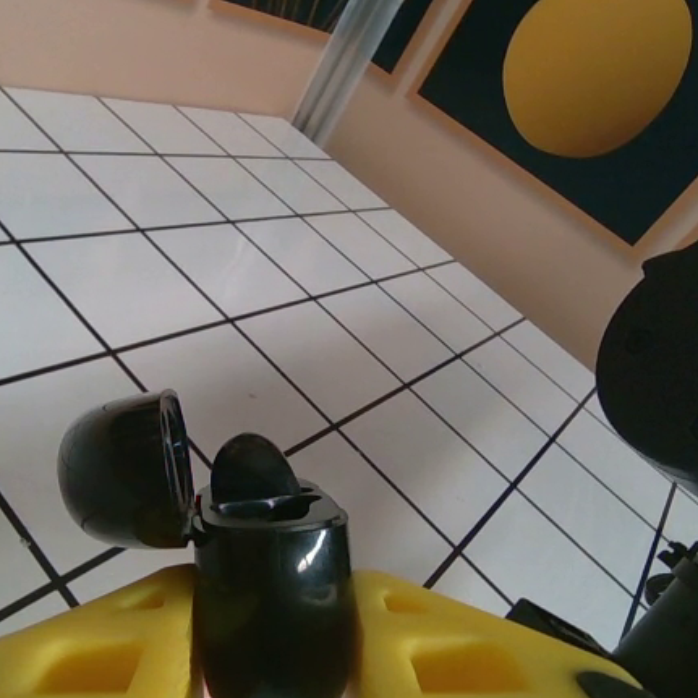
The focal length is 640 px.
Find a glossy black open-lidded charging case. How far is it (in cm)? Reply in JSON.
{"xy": [264, 532], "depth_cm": 7.5}
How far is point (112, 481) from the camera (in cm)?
7.9
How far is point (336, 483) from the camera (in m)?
0.358
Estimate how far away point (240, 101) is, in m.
0.753
